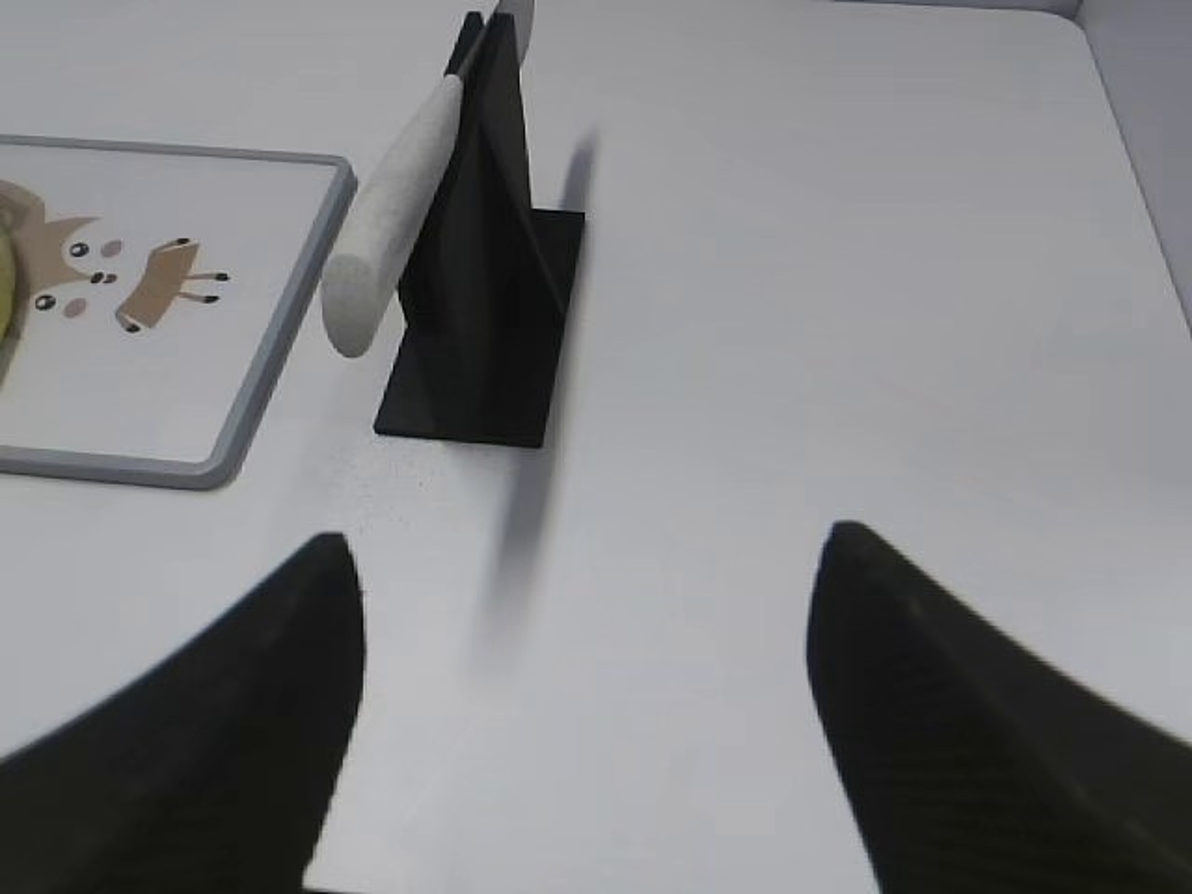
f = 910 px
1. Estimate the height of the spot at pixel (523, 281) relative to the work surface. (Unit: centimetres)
2.5
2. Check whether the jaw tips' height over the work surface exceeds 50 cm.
No.
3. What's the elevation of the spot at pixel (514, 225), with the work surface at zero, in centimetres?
6.0
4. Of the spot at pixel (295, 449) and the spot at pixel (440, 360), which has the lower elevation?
spot at pixel (295, 449)
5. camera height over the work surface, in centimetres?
34.3
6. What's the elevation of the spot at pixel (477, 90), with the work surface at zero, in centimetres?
12.3
